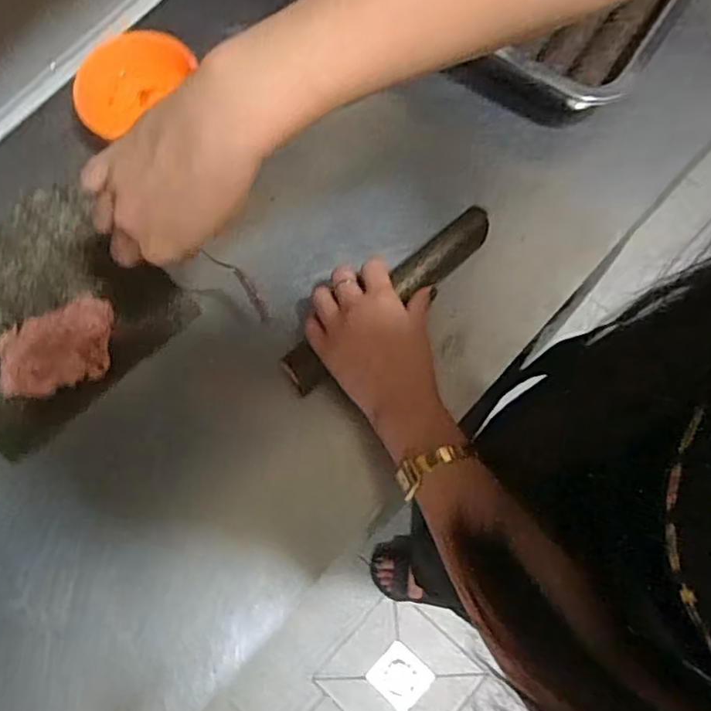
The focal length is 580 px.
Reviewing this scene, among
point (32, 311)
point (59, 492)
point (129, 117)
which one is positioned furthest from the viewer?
point (129, 117)

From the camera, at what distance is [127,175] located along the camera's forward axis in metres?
0.301

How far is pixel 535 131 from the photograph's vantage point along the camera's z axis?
572mm

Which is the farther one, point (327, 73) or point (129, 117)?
point (129, 117)

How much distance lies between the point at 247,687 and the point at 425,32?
1147 millimetres

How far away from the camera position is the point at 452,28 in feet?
0.912

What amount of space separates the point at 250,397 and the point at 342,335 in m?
0.102

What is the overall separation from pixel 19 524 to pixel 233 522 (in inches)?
6.60

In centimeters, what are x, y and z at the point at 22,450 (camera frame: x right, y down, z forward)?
(-27.1, 7.7, 43.6)

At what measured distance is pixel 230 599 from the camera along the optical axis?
1.354 feet

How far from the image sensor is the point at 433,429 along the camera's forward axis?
0.402m

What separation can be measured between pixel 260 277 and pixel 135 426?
16.4 cm

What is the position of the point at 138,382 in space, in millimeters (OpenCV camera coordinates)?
(-181, 22, 466)

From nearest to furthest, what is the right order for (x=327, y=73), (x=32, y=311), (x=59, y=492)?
1. (x=327, y=73)
2. (x=59, y=492)
3. (x=32, y=311)

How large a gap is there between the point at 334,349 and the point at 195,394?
0.126 m

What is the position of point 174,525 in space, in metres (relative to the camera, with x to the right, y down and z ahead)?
(-0.143, 0.134, 0.432)

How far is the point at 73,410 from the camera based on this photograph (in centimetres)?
45.3

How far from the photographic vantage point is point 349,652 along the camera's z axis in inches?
43.98

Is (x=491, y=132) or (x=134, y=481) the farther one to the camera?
(x=491, y=132)

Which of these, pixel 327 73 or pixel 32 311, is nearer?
pixel 327 73

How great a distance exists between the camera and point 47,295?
1.585ft

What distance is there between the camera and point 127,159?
30.2 cm

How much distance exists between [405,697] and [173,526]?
903 millimetres
